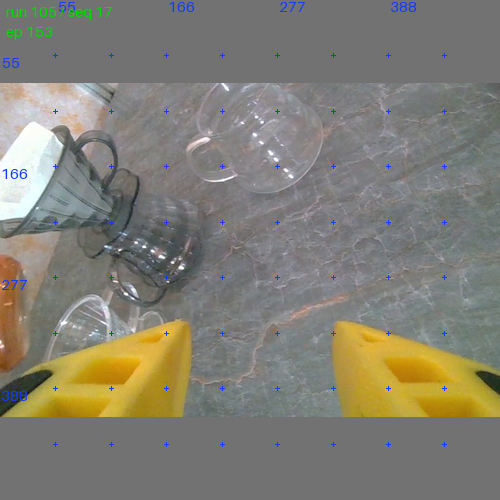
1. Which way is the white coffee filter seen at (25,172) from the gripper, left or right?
Left
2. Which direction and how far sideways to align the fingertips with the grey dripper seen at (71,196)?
15.3 cm left
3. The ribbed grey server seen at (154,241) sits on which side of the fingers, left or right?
Left
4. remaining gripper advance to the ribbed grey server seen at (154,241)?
About 21.4 cm
